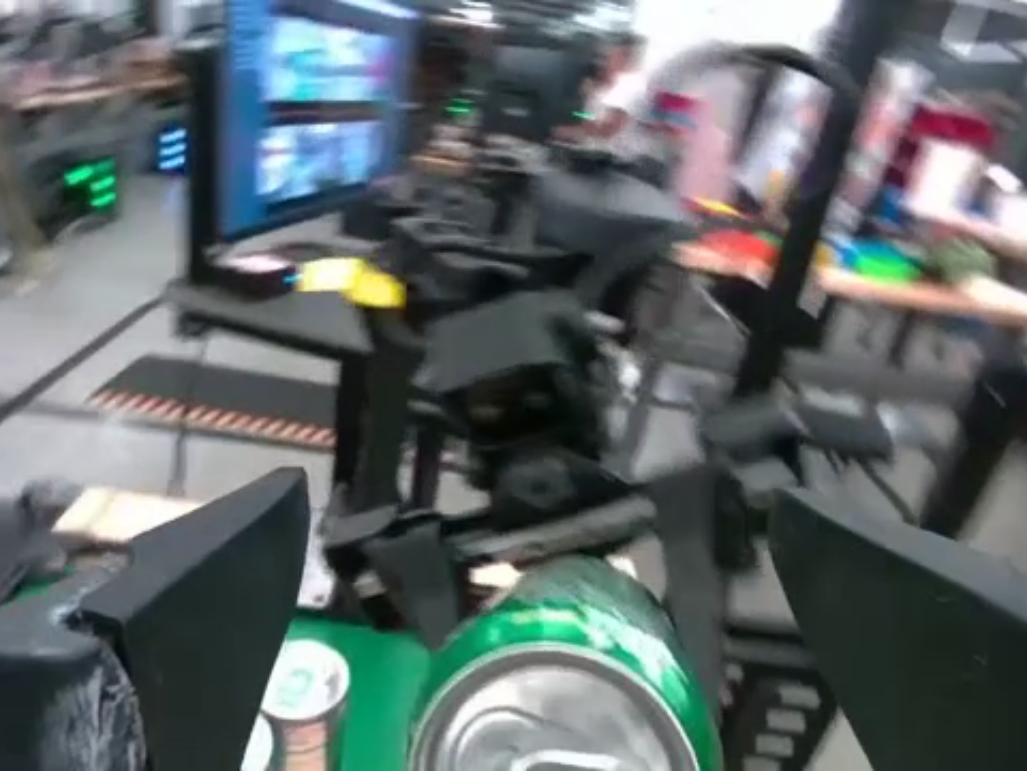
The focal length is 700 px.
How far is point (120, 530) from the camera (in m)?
0.844
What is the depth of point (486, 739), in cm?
12.1
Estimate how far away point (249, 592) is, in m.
0.084
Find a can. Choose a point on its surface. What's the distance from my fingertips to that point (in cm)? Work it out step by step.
Where the fingertips would meet: at (544, 513), depth: about 11.0 cm
Can: at (563, 688), depth: about 12.1 cm
Forward = object depth - fingertip depth = 12.1 - 11.0 = 1.1 cm
Right of the fingertips: about 0.5 cm
Down from the fingertips: about 3.3 cm
Distance = sqrt(forward^2 + right^2 + down^2) = sqrt(1.1^2 + 0.5^2 + 3.3^2) = 3.5 cm
